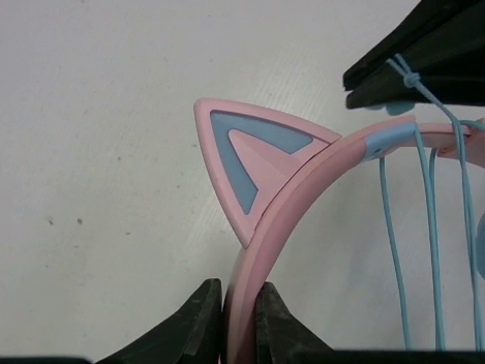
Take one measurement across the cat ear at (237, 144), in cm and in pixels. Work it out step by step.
Real size ≈ 3.9 cm
Edges: (194, 107), (284, 185)
Apparent size = √((284 − 194)² + (185 − 107)²) = 119 px
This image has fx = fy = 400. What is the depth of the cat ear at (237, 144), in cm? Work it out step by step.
Distance = focal length × real size / apparent size = 400 × 3.9 / 119 = 13.1 cm
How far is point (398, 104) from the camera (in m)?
0.209
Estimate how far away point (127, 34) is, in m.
0.398
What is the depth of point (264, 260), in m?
0.127
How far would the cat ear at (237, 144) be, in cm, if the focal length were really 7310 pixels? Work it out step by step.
Distance = focal length × real size / apparent size = 7310 × 3.9 / 119 = 239.6 cm
